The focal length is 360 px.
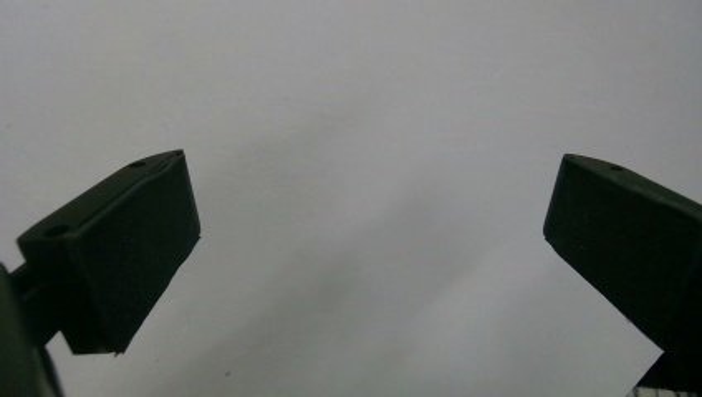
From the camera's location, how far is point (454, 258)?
16.0 centimetres

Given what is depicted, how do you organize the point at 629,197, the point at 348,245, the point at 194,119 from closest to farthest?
the point at 629,197, the point at 348,245, the point at 194,119

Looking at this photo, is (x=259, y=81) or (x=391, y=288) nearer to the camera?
(x=391, y=288)

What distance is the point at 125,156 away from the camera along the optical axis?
17.6 cm

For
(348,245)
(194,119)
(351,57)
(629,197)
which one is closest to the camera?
(629,197)

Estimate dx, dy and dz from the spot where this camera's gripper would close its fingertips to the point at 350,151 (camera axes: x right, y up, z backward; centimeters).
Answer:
(-0.5, 2.0, -7.6)

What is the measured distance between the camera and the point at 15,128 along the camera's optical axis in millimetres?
180

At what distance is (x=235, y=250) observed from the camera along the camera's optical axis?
0.515ft

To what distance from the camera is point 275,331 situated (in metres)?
0.143

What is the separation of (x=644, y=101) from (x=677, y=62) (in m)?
0.048

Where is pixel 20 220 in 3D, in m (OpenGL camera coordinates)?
(-0.147, -0.010, -0.159)

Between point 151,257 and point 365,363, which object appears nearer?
point 151,257

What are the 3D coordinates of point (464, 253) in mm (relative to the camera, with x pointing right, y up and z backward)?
(51, -25, -161)

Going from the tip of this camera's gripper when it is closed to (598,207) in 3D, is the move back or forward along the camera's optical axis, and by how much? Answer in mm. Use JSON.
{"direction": "back", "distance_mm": 31}

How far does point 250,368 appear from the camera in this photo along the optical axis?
136 mm

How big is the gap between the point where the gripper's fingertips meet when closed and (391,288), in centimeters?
6.3

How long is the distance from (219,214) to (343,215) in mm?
57

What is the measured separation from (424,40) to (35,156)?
8.67 inches

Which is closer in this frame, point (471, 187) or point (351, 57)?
point (471, 187)

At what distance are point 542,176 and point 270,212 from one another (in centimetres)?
13.7

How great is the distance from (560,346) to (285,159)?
14.7 cm

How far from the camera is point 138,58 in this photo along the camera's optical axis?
0.676 ft

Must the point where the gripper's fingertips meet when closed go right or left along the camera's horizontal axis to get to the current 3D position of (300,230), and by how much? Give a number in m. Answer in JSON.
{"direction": "left", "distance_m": 0.028}

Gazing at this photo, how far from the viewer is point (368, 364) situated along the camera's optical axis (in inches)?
5.46

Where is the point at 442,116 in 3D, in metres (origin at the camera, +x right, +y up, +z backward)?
(0.050, 0.045, -0.197)

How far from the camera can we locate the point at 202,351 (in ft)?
0.453

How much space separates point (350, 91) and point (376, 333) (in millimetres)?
129
